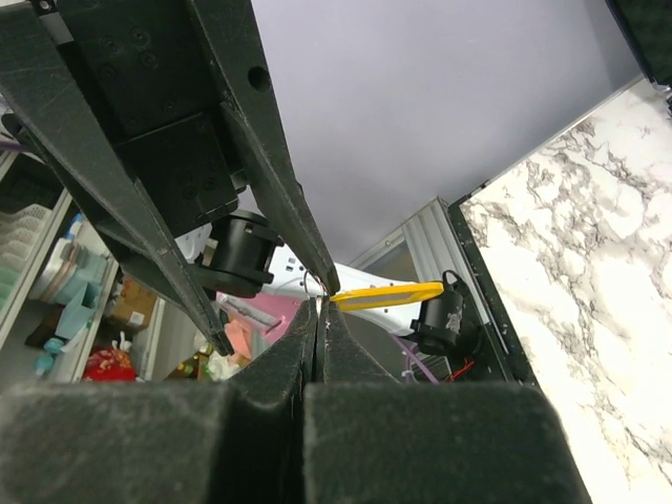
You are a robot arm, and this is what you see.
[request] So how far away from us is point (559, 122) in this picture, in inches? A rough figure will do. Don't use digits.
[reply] twenty-seven inches
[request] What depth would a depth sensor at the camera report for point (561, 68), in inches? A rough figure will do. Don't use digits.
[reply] twenty-four inches
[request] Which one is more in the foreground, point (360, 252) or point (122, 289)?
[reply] point (360, 252)
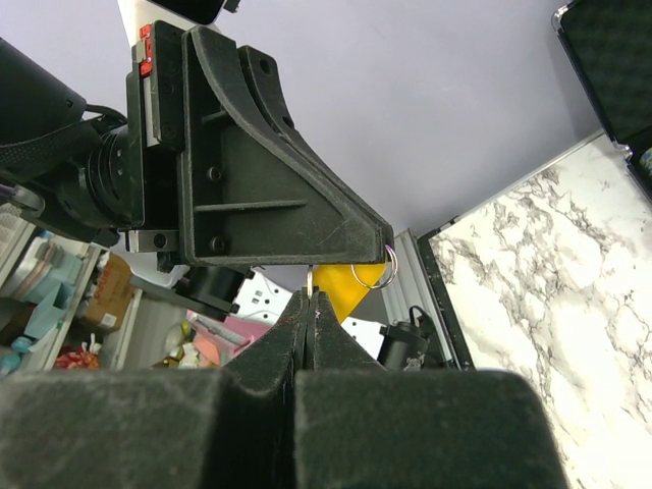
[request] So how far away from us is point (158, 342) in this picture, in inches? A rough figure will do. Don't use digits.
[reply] one hundred six inches
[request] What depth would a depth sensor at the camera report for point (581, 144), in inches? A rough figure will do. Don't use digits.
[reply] twenty-six inches
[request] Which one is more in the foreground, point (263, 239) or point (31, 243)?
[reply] point (263, 239)
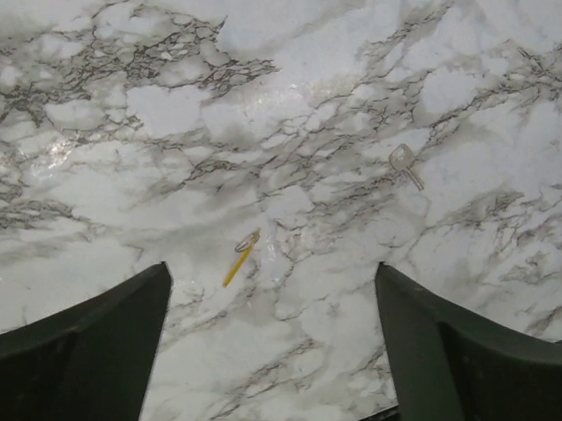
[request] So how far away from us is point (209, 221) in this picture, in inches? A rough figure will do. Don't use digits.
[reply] fourteen inches
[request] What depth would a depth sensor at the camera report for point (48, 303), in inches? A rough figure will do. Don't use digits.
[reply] thirteen inches
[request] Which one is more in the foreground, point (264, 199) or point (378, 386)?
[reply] point (264, 199)
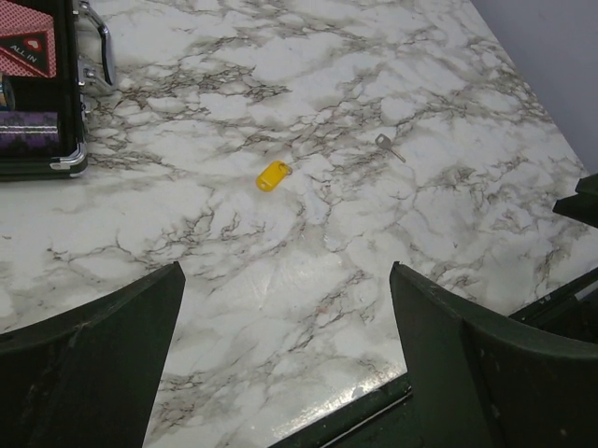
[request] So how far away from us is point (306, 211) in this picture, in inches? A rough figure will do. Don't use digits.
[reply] seventeen inches
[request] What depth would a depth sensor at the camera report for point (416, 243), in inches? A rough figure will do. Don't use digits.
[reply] eighteen inches
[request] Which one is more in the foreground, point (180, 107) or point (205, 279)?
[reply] point (205, 279)
